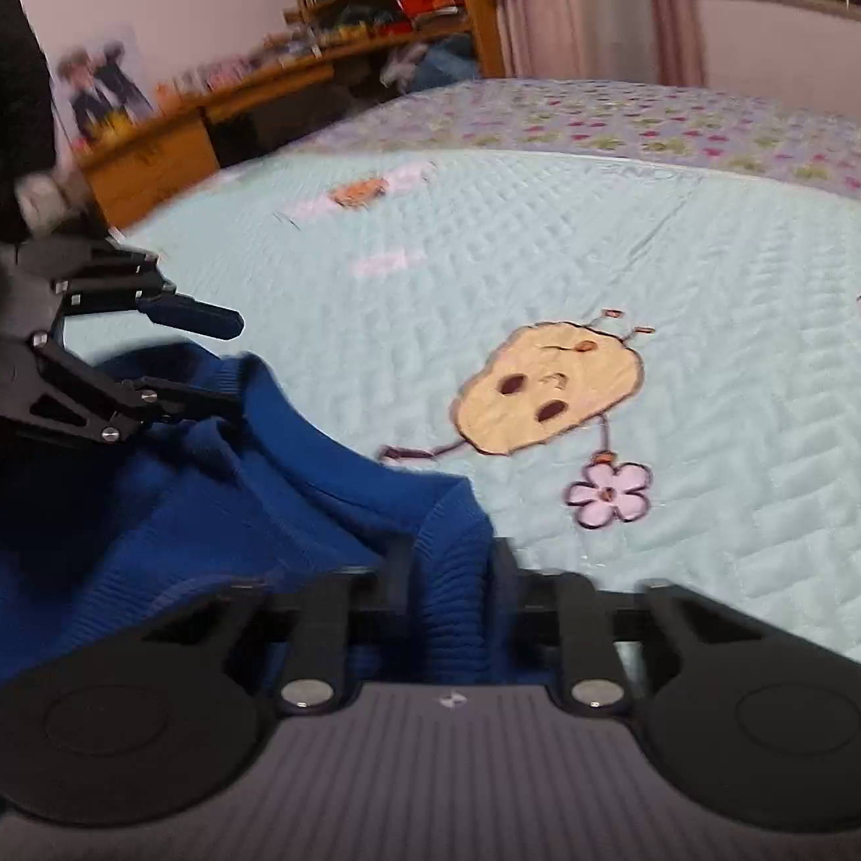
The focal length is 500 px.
Please report the distance between the lens and the sweater. The z-distance from the camera to the sweater is 11.3 cm.
Before I do anything, I need to know how wide the pink flower is. Edge to edge, the pink flower spans 2.9 cm.
Which has the lower depth value, the wooden desk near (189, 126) or the pale aqua quilted bedspread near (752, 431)? Of the wooden desk and the pale aqua quilted bedspread, the shallower in depth is the pale aqua quilted bedspread.
